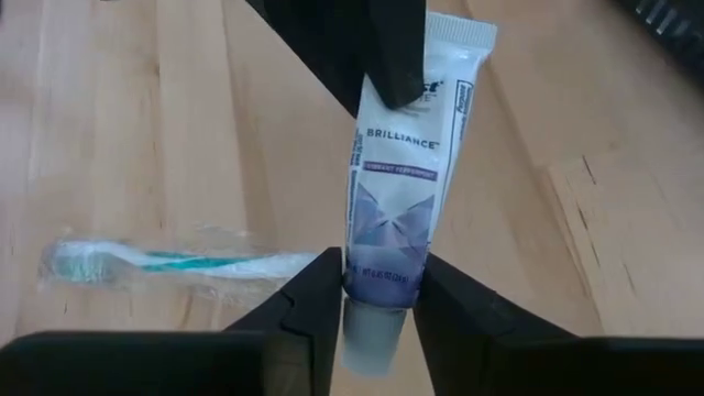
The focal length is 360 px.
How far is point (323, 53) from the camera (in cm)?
9.5
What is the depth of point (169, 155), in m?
0.200
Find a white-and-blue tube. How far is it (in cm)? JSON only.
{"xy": [409, 138], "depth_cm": 8.9}
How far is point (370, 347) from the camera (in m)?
0.093
